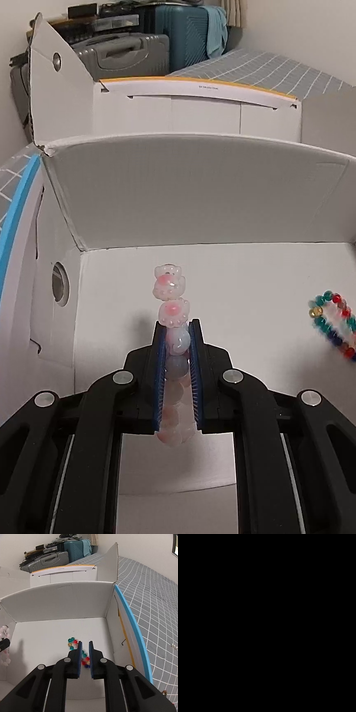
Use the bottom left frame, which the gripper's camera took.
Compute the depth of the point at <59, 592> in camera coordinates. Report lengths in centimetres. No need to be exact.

17 centimetres.

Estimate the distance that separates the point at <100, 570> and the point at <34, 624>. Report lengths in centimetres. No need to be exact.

32 centimetres.

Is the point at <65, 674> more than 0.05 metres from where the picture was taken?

Yes.

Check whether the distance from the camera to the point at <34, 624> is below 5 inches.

No.

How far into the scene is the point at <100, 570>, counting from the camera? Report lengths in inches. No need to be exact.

12 inches.

